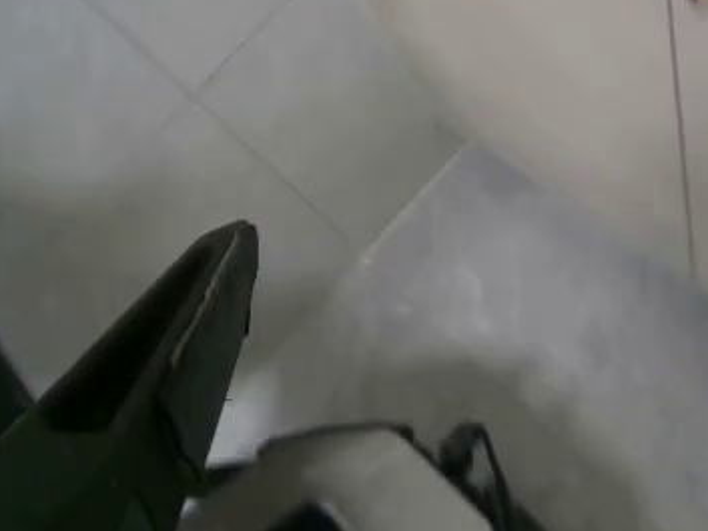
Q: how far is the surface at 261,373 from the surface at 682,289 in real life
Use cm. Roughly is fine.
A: 63 cm
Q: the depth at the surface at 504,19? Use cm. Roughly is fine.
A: 51 cm
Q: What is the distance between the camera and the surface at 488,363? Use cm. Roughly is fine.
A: 85 cm
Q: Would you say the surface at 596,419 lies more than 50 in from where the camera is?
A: nope
